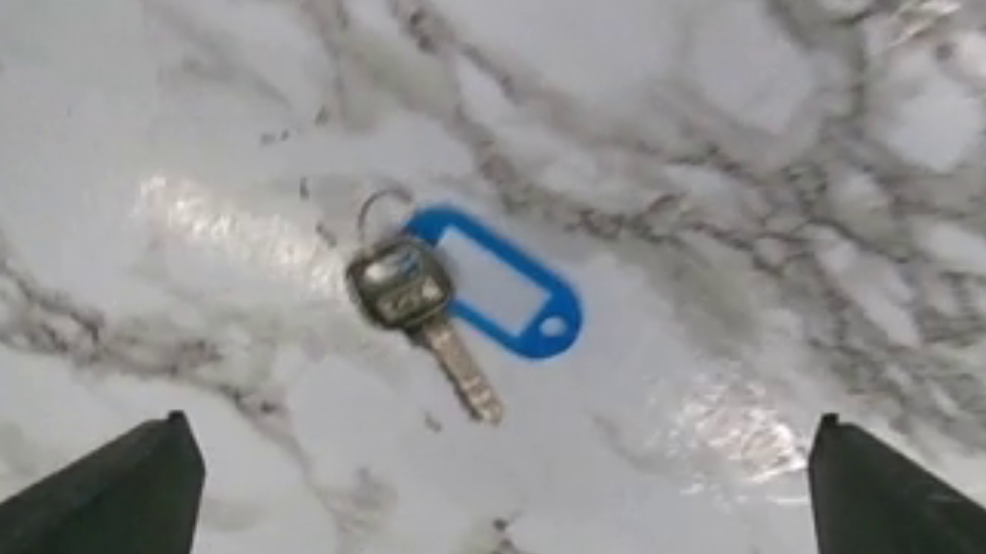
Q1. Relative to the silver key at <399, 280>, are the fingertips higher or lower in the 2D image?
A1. In the 2D image, the fingertips appear lower than the silver key at <399, 280>.

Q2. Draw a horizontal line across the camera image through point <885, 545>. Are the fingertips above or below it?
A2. In the camera image, the fingertips are above point <885, 545>.

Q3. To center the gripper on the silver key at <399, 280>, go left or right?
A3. Measured against the claw, the silver key at <399, 280> lies left.

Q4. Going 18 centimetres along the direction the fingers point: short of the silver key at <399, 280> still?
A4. No.

